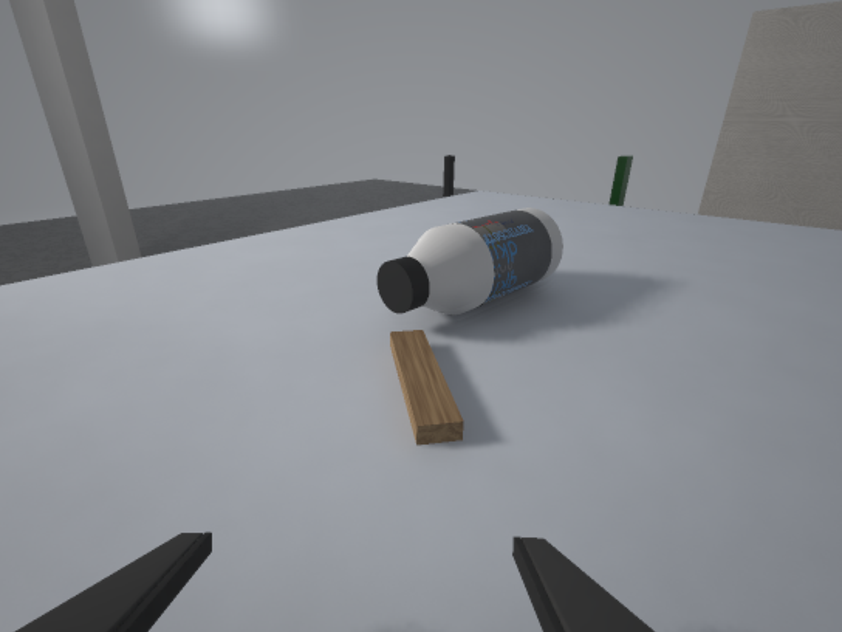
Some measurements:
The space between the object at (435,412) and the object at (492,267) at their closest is 0.01 m.
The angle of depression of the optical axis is 24 deg.
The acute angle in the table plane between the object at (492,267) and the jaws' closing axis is 44 deg.
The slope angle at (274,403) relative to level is 0 deg.
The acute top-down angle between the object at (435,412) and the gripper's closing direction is 80 deg.
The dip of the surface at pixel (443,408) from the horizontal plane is 0 deg.
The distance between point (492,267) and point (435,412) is 0.12 m.
